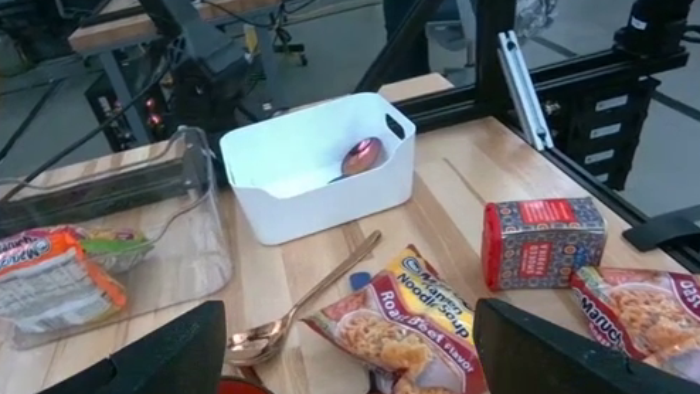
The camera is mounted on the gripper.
How far left or right of the fingertips is the yellow noodle packet located at (403, 333)? [centimetres]
=> 4.8cm right
Given the gripper's current pointing direction, how far ahead of the fingertips is the yellow noodle packet located at (403, 333)? [centimetres]
=> 17.3cm
In the wrist cam, what up/down offset separates the end effector's pointing axis from the yellow noodle packet located at (403, 333)? [centimetres]
=> 10.9cm down
